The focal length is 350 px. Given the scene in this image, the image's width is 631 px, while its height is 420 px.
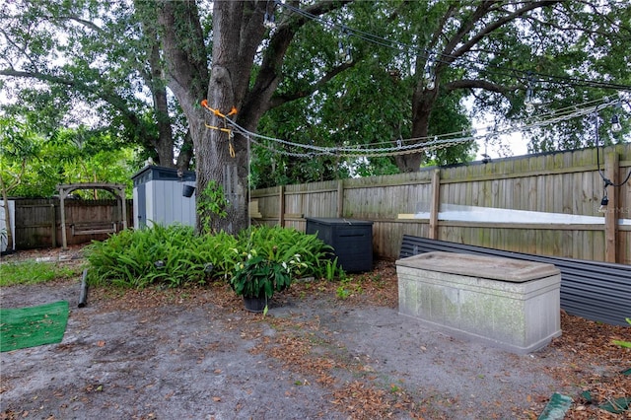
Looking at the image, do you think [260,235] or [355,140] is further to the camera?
[355,140]

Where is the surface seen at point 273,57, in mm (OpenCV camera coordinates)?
(-818, -2975, 6883)

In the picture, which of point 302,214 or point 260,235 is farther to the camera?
point 302,214

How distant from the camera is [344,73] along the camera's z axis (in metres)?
9.00

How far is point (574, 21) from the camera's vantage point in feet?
27.8

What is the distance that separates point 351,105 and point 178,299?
6.93 meters

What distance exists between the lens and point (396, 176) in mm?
6109

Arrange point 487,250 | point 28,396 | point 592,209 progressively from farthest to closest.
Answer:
point 487,250 > point 592,209 > point 28,396

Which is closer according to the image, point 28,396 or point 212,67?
point 28,396

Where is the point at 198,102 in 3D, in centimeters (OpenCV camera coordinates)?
(-213, -197, 643)

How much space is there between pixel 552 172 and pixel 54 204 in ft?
40.5

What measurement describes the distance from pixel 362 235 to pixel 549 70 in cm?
688

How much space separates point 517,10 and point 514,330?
929cm

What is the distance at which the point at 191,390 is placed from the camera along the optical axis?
86.7 inches

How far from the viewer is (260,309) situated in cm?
384

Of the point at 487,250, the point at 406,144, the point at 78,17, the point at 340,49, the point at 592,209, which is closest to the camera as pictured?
the point at 592,209

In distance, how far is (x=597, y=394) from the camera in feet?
6.77

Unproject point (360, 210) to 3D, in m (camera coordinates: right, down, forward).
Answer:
(0.86, 0.01, 6.77)

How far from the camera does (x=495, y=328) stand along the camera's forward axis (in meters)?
2.79

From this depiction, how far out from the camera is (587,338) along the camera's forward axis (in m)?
2.95

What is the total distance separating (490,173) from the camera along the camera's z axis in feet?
15.5

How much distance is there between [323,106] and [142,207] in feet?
18.5

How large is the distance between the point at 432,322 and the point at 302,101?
7886 millimetres
